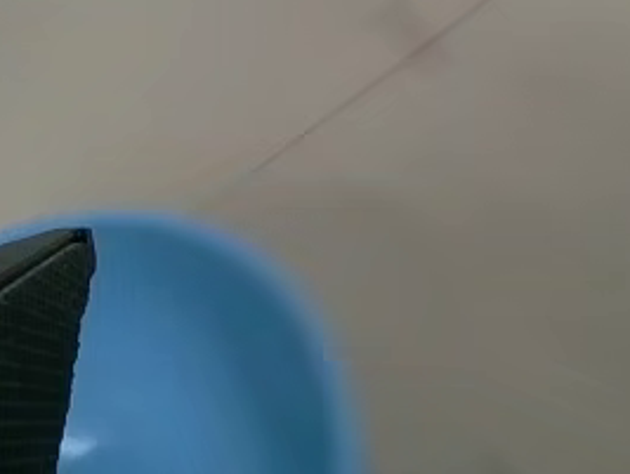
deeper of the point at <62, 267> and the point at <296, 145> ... the point at <296, 145>
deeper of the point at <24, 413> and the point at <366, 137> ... the point at <366, 137>
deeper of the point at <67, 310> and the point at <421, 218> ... the point at <421, 218>
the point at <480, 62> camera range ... 10.4 in
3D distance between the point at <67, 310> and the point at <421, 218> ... 5.8 in
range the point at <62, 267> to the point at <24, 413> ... 0.7 in
